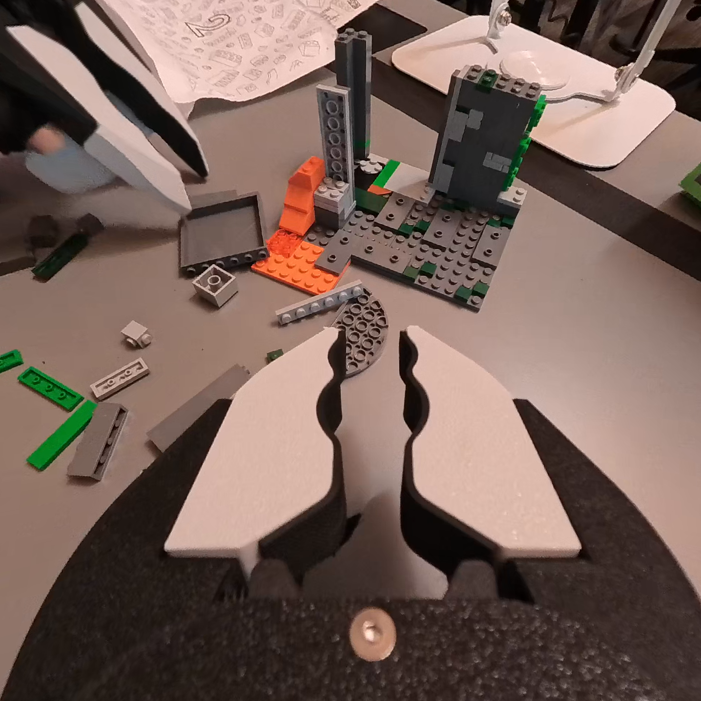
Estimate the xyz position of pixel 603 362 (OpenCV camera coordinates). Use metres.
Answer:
(0.138, 0.007, 0.203)

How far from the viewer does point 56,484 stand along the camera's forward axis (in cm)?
17.0

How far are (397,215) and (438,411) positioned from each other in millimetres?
189

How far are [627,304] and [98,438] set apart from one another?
0.931 ft

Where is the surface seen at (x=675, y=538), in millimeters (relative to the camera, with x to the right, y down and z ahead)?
(141, 81, 158)

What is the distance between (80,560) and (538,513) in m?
0.075

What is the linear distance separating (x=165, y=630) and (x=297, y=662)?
18 millimetres

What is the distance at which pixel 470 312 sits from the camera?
219 mm

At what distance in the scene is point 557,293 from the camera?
0.227 metres

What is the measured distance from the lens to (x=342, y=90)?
0.637ft

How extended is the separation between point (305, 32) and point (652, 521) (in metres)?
0.431

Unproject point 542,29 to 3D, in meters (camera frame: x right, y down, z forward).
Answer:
(0.999, -1.636, 1.985)

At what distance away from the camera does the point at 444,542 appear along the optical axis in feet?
0.221

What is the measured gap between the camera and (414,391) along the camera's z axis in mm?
98

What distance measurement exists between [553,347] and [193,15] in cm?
45.1

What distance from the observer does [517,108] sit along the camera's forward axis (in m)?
0.204

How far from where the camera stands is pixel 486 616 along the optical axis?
4.9cm

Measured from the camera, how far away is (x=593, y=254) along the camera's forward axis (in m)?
0.244
